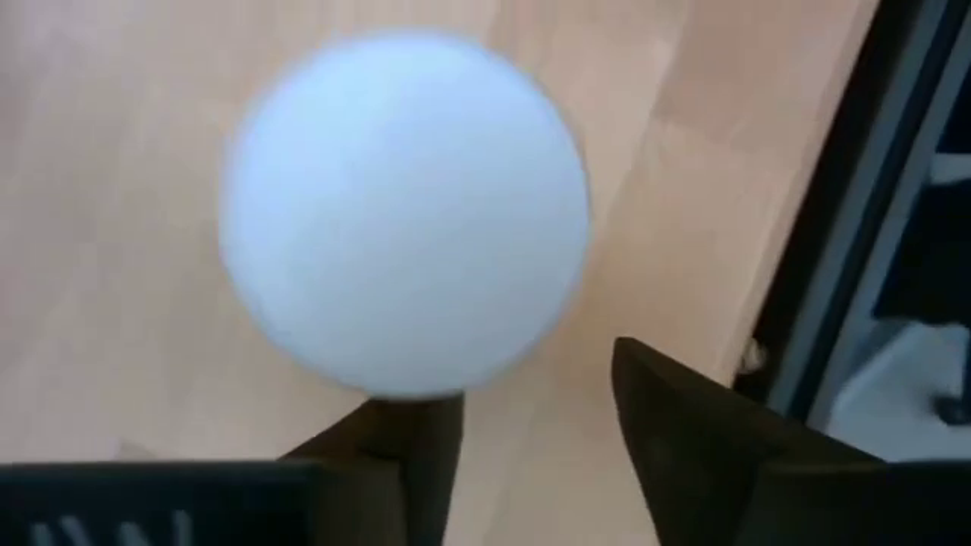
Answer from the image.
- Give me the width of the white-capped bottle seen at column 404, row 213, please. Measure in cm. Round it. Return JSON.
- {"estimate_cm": 4}
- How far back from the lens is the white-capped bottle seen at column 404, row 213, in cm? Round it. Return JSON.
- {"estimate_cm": 5}
